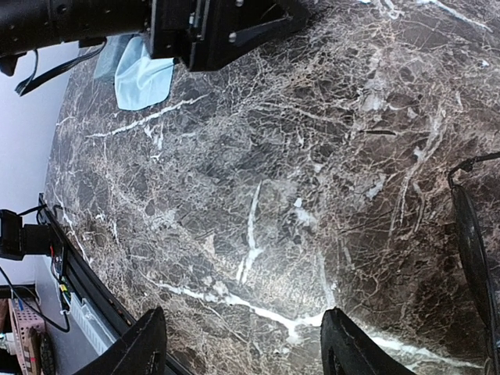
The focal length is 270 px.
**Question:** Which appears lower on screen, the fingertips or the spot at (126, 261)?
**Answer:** The fingertips are lower in the photo.

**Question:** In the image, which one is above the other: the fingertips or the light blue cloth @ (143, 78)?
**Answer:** The light blue cloth @ (143, 78) appears above the fingertips in the image.

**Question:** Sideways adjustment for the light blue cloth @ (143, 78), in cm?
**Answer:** 11.3 cm left, more or less.

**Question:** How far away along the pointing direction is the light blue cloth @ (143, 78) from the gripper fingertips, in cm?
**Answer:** Roughly 23.5 cm.

